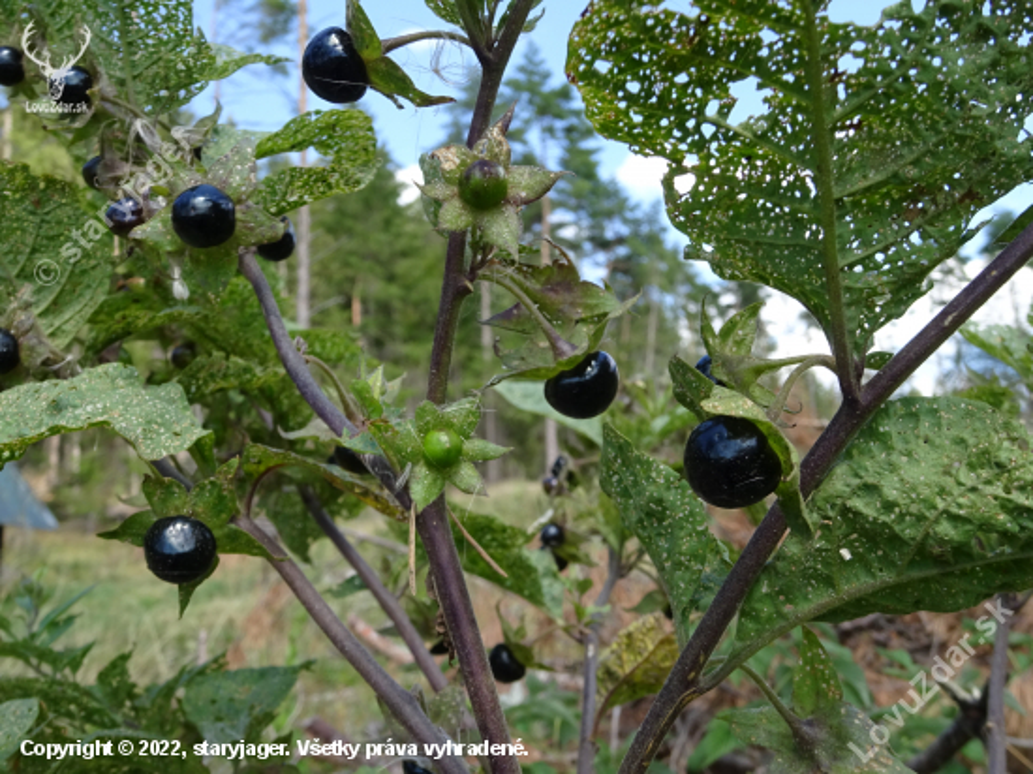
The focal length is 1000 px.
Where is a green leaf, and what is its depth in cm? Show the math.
Pixel: (665, 525)
Opposite edges: (607, 425), (705, 596)
Size in pixels = √((705 − 607)² + (596 − 425)²) = 197 px
Actual size ≈ 3.8 cm
Distance from the camera = focal length × actual size ÷ size in pixels = 1000 × 3.8 ÷ 197 = 19.3 cm
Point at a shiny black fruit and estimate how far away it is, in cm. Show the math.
Pixel: (731, 463)
Opposite edges: (690, 436), (774, 489)
Size in pixels = √((774 − 690)² + (489 − 436)²) = 99 px
Actual size ≈ 1.6 cm
Distance from the camera = focal length × actual size ÷ size in pixels = 1000 × 1.6 ÷ 99 = 16.2 cm
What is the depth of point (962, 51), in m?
0.160
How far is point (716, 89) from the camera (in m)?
0.171
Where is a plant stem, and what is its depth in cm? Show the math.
Pixel: (307, 376)
Opposite edges: (237, 262), (404, 510)
Size in pixels = √((404 − 237)² + (510 − 262)²) = 299 px
Actual size ≈ 5.9 cm
Distance from the camera = focal length × actual size ÷ size in pixels = 1000 × 5.9 ÷ 299 = 19.7 cm
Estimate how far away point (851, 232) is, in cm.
17.0
